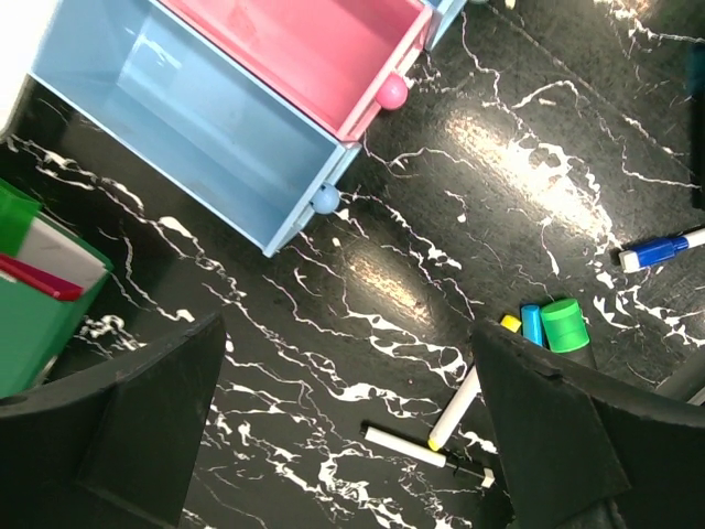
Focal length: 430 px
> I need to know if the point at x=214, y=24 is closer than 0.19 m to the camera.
no
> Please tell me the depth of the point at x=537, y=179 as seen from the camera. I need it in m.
I'd say 0.289 m.
